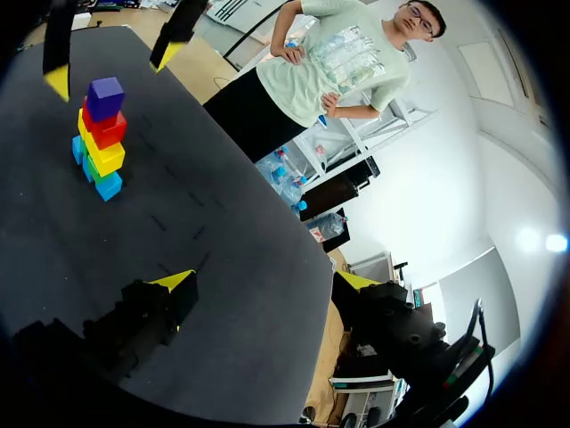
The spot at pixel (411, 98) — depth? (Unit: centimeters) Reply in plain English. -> Somewhere near 120 centimeters.
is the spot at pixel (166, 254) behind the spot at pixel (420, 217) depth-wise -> no
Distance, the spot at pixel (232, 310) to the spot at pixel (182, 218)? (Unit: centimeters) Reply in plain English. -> Straight line: 17 centimeters.
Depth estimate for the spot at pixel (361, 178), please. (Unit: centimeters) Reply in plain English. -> I'd estimate 172 centimeters.
